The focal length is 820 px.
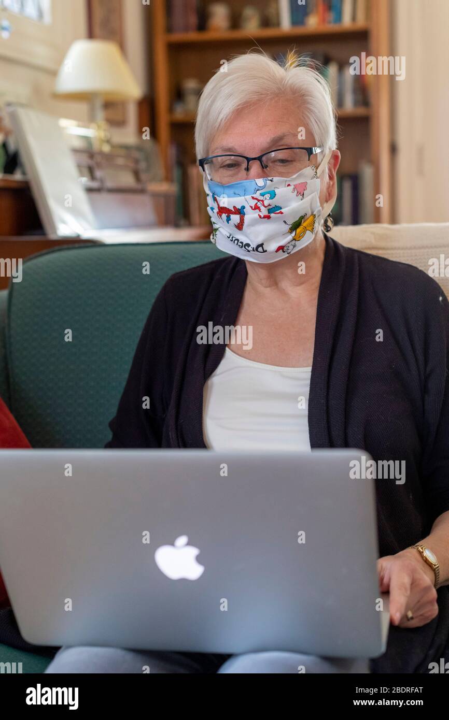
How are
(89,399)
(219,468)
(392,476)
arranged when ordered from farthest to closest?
(89,399) > (392,476) > (219,468)

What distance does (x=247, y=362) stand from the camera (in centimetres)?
120

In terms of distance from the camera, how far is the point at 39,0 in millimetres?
3355

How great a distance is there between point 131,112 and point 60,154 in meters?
1.79

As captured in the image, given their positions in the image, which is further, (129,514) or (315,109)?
(315,109)

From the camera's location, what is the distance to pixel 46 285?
1519 millimetres

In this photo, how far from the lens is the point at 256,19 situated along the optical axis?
13.6 feet

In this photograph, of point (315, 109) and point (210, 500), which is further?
point (315, 109)

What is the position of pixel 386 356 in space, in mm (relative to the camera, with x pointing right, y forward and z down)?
(227, 1149, -5)

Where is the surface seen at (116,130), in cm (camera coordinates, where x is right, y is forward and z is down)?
(-54, 411, -116)

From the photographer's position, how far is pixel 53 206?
2.43 m

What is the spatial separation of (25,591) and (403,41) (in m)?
3.64

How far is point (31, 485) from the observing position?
2.51 feet

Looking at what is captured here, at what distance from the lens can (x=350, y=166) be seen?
14.3ft

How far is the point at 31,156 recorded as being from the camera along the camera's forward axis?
2.42 meters

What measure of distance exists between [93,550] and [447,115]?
242cm

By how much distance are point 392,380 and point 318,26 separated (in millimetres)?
3346

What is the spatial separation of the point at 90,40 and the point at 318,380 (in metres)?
2.75

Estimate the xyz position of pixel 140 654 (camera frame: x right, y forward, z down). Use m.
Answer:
(-0.09, 0.88, 0.32)

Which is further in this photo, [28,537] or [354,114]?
[354,114]

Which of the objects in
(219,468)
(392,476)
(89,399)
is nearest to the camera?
(219,468)

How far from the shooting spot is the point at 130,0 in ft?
13.8

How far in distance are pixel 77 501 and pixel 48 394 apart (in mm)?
741
